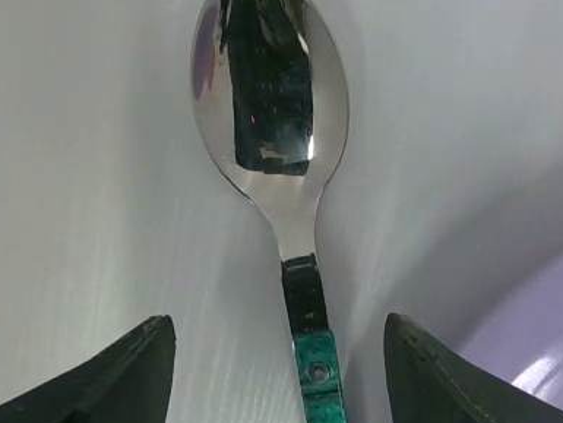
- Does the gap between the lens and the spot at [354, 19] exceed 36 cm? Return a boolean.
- false
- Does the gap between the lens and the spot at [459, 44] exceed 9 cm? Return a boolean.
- true
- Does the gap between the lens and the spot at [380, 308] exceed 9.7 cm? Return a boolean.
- true
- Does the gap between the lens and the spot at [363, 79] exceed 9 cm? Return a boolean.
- true
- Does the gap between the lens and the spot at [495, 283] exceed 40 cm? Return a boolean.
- false
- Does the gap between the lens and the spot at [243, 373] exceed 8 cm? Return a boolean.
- true
